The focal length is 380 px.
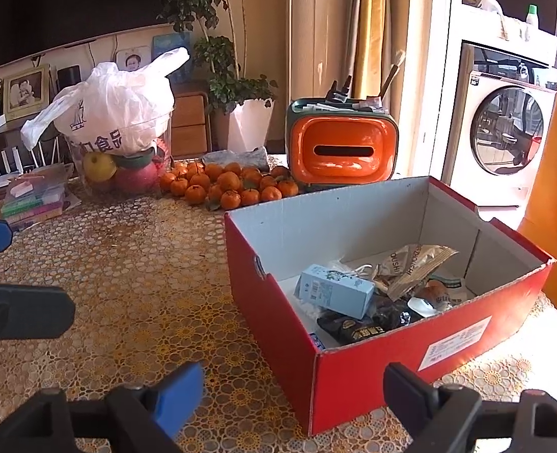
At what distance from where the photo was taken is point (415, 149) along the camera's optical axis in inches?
63.21

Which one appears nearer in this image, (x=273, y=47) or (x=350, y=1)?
(x=350, y=1)

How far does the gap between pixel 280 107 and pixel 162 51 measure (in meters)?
0.73

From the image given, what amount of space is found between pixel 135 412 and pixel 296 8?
1805 mm

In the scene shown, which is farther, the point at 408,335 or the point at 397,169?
the point at 397,169

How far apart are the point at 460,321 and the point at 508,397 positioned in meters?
0.13

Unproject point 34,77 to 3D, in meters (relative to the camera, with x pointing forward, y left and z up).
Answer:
(1.722, 1.383, 0.902)

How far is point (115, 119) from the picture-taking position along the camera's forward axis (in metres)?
0.58

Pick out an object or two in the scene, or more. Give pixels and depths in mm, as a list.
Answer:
- table (125,263): 500 mm
- small carton (336,291): 359 mm
- red box (354,370): 242 mm

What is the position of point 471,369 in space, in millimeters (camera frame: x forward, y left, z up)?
(328, -196, -140)

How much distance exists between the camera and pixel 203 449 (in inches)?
10.56

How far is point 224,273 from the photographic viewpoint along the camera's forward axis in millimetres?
475

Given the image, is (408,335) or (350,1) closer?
(408,335)

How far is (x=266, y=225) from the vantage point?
410 millimetres

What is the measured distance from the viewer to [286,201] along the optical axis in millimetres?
408

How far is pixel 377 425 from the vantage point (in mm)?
284

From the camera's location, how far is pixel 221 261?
496 millimetres

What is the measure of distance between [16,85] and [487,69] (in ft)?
8.08
